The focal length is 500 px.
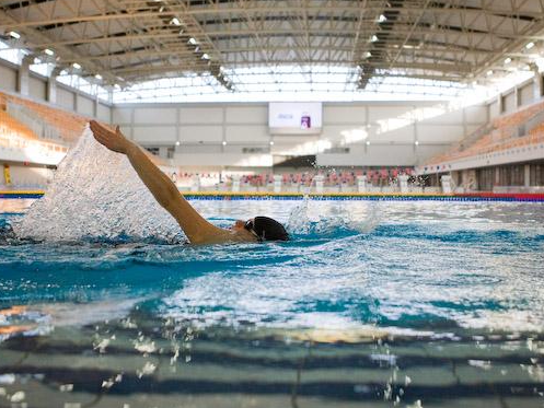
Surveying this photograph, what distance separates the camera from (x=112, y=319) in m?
2.05

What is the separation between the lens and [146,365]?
1497 millimetres

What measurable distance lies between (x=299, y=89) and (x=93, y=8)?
1730 centimetres

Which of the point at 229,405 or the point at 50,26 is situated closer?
the point at 229,405

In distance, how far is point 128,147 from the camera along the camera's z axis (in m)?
3.78

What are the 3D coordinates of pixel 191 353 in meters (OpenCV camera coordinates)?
(-0.26, 0.48, 1.63)

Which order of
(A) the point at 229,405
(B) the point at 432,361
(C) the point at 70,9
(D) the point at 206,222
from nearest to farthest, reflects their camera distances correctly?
(A) the point at 229,405 < (B) the point at 432,361 < (D) the point at 206,222 < (C) the point at 70,9

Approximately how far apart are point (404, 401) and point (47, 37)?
2756cm

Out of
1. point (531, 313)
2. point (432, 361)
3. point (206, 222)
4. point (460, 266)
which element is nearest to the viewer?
point (432, 361)

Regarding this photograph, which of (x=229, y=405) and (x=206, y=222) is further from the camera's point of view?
(x=206, y=222)

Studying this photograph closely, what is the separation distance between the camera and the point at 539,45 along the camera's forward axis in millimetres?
26096

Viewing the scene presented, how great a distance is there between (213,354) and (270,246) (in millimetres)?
2862

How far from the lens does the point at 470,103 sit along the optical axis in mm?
37356

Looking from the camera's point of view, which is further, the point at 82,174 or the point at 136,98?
the point at 136,98

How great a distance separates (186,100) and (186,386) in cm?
3867

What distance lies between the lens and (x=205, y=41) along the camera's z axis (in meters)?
26.0

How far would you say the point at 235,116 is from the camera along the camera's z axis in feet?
124

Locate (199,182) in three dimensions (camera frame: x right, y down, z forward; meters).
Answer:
(-3.43, -1.06, 23.64)

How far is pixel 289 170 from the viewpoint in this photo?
3787 centimetres

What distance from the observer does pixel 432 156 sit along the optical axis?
3754 cm

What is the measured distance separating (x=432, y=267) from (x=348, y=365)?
2.21m

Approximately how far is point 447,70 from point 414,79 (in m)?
6.72

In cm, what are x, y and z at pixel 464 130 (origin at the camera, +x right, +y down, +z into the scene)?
(1447, -555, 3756)
